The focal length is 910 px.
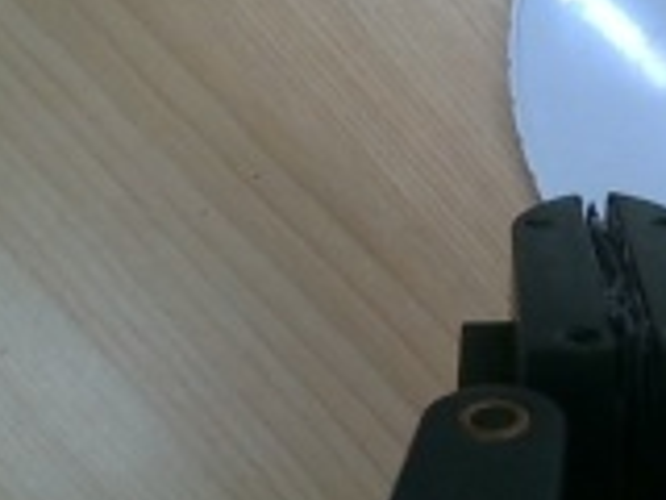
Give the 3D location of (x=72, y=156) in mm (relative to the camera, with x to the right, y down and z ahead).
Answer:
(-73, -27, 280)

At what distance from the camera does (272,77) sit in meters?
0.26

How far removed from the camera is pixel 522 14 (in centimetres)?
22.9

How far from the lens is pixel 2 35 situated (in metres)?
0.29

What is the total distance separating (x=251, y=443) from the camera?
0.26 metres

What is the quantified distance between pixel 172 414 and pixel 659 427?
0.682 feet

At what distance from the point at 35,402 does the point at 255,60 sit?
0.383 feet

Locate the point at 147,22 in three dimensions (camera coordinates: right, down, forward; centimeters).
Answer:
(-5.1, -6.6, 27.4)

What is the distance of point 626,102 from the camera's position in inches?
8.74

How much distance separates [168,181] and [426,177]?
0.07 metres

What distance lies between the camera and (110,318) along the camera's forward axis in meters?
0.28

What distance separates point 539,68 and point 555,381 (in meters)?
0.16

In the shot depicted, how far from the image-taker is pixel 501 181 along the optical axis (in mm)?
243

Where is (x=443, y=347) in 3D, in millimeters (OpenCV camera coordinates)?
(31, 27, 247)

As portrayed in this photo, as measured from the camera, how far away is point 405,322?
0.25 meters

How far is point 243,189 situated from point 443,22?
0.07 meters

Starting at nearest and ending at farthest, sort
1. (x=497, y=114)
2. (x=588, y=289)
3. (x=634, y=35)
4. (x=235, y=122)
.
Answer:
(x=588, y=289), (x=634, y=35), (x=497, y=114), (x=235, y=122)

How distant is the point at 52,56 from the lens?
0.927ft

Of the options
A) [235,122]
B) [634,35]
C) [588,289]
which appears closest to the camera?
[588,289]

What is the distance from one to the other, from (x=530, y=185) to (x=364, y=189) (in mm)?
46

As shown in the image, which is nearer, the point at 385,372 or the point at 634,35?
the point at 634,35

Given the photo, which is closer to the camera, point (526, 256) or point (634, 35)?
point (526, 256)
